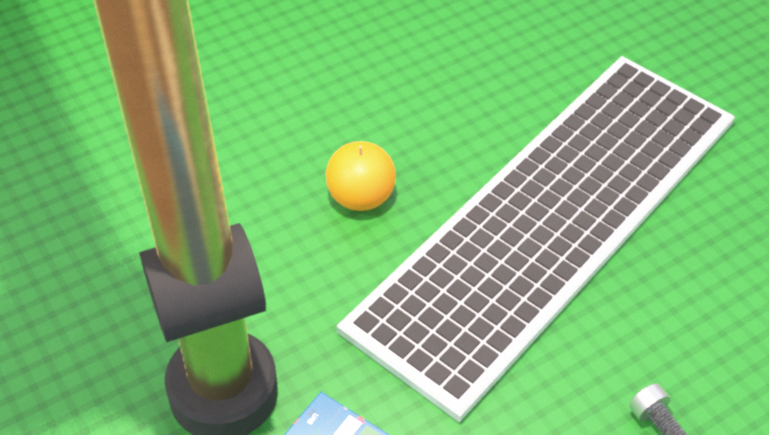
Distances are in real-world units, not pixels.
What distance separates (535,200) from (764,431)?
0.280 meters

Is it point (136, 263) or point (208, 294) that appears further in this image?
point (136, 263)

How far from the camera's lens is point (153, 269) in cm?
76.3

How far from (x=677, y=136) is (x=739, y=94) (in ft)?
0.347

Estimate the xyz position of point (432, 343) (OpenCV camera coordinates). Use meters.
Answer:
(0.039, 0.103, 0.931)

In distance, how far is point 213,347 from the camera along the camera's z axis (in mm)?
818

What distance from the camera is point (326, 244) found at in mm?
1016

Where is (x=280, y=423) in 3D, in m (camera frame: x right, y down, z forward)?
(-0.082, 0.163, 0.902)

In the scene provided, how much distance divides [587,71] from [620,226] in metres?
0.215

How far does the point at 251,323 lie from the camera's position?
96.2 centimetres

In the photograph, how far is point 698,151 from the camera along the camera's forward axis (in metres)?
1.073

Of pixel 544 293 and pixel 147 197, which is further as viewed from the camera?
pixel 544 293

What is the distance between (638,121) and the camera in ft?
3.600

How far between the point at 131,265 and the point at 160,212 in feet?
0.960

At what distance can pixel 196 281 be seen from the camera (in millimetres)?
761

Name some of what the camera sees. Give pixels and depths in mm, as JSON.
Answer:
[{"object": "keyboard", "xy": [533, 236], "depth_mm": 1002}]

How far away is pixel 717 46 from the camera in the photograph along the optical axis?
3.894 feet
